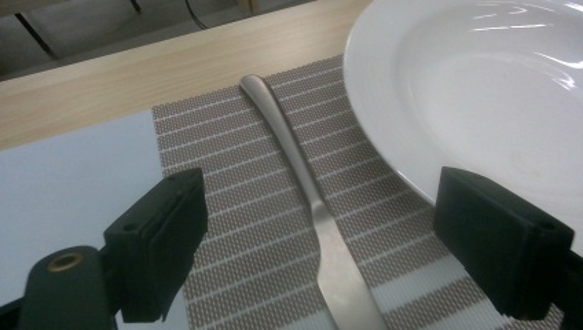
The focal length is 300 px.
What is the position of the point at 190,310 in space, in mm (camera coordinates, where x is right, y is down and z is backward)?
(-47, 67, -136)

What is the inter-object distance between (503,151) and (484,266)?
4.68 inches

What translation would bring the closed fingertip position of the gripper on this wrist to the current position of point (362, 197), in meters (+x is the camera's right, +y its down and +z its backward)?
(0.029, 0.010, -0.049)

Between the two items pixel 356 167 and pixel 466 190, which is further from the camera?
pixel 356 167

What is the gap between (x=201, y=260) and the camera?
5.81 inches

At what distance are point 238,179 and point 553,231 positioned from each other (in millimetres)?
137

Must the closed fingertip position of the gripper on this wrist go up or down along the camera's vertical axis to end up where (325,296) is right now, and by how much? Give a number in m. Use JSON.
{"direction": "down", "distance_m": 0.053}

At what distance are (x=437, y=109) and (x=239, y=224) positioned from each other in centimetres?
13.6

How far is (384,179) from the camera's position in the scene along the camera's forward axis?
167mm

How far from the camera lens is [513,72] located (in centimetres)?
19.6

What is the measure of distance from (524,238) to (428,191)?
0.060 metres

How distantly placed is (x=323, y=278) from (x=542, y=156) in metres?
0.139

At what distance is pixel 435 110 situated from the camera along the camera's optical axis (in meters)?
0.181

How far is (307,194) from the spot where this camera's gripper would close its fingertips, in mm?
50

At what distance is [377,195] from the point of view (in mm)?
162

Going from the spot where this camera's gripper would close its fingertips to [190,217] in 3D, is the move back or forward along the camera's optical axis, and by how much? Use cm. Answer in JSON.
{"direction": "back", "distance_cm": 3.2}

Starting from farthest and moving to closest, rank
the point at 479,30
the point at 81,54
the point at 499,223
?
the point at 81,54
the point at 479,30
the point at 499,223

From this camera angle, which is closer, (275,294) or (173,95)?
(275,294)

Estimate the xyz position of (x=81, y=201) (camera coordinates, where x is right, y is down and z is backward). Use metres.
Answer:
(-0.118, 0.020, -0.166)

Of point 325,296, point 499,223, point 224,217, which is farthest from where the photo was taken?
point 224,217

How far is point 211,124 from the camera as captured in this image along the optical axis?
7.47 inches

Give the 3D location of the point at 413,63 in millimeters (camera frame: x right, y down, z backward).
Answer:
(76, -64, -187)

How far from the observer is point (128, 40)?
1113 millimetres

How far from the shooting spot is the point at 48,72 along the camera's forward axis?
25.0cm

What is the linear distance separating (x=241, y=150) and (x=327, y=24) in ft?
0.516

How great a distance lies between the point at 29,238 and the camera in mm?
156

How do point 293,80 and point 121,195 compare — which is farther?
point 293,80
